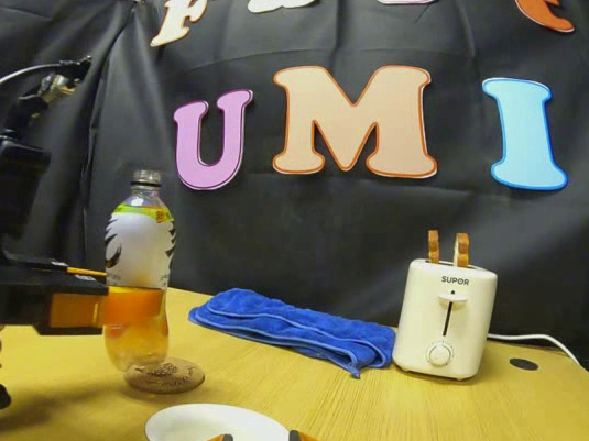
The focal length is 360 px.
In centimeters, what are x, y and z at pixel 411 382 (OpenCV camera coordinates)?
(15.7, 22.9, 39.4)

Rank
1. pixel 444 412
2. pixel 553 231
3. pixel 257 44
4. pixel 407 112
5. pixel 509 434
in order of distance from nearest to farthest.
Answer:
pixel 509 434 → pixel 444 412 → pixel 553 231 → pixel 407 112 → pixel 257 44

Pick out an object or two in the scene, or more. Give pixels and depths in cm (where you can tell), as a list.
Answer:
- round cork coaster (164, 376)
- white toaster (445, 319): 40.9 cm
- blue towel (291, 334): 49.9 cm
- open white teacup (208, 426)
- bottle (138, 266): 25.4 cm

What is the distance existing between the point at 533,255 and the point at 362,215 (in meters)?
0.389

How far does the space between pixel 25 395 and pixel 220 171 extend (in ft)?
2.610

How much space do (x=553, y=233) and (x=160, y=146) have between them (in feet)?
3.597

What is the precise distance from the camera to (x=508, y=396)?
1.127 ft

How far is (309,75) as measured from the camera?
0.873 metres

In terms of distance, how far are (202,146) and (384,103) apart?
0.521 metres

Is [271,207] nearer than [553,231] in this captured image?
No

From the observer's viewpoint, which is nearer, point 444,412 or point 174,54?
point 444,412

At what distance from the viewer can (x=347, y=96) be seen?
2.713ft

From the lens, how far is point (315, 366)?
0.435 metres

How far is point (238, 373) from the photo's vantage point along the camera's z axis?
0.386 metres

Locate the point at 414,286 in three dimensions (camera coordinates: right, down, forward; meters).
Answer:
(0.164, 0.096, 0.451)

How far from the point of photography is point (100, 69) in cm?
120.8

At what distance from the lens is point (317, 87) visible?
85.9 cm

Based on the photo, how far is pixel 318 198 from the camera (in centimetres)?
83.3
